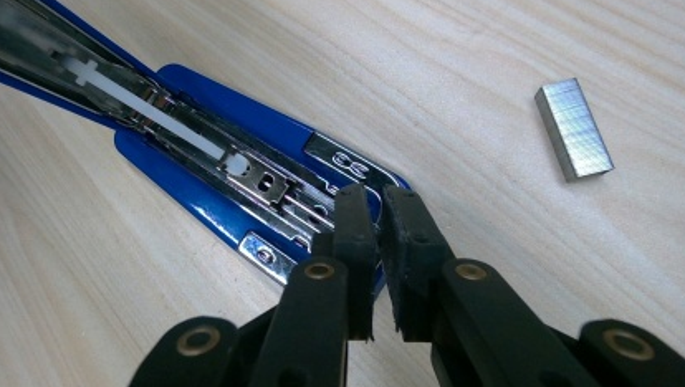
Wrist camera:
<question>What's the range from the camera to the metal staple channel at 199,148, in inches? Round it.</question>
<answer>5 inches</answer>
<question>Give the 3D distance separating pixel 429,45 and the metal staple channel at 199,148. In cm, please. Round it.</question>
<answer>10 centimeters</answer>
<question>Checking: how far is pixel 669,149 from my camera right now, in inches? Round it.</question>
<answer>5 inches</answer>
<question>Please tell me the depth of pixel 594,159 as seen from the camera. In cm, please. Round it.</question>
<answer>12 centimeters</answer>
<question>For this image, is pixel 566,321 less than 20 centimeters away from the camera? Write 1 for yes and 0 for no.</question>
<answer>1</answer>
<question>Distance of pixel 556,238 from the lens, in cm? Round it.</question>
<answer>13 centimeters</answer>
